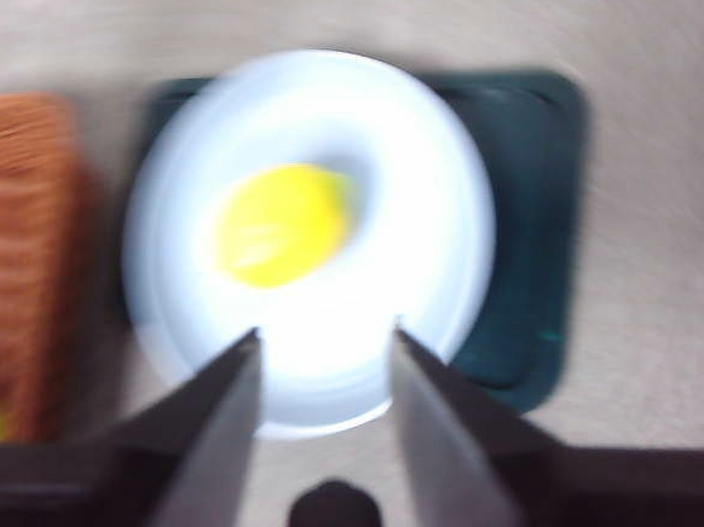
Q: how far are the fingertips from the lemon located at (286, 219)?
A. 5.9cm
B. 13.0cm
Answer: B. 13.0cm
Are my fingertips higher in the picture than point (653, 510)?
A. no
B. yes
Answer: B. yes
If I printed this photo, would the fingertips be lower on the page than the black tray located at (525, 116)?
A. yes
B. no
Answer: A. yes
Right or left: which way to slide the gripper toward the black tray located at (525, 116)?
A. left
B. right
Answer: B. right
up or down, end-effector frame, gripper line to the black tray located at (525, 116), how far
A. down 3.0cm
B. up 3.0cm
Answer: B. up 3.0cm
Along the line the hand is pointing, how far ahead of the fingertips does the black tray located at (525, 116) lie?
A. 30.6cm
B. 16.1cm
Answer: B. 16.1cm
